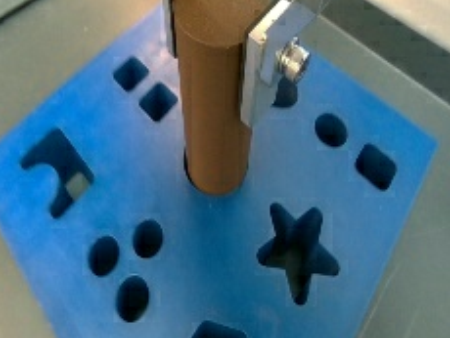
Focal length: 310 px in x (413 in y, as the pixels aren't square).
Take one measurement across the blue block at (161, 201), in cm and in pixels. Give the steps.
Actual size ≈ 24.5 cm
Edge pixels: (8, 135), (373, 292)
Size in the image = sqrt((373 - 8)^2 + (292 - 135)^2) = 397 px
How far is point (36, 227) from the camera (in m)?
0.185
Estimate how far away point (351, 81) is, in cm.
23.3
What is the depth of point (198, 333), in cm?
16.4
